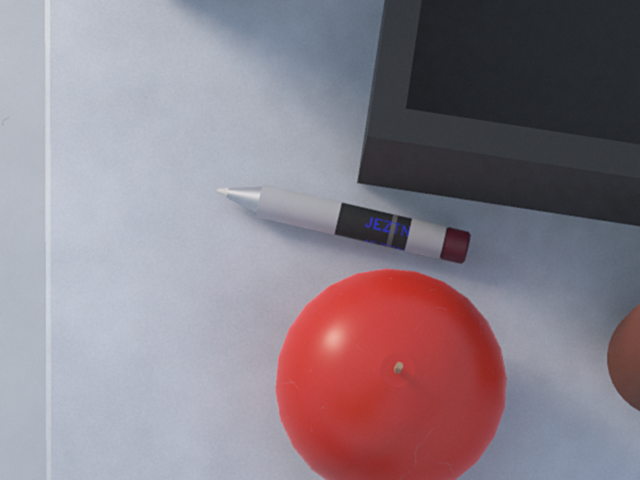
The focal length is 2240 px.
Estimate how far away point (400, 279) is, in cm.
78.2
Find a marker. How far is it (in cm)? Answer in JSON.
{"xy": [352, 221], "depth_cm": 83.4}
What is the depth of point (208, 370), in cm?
83.4
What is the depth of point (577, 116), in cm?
85.4
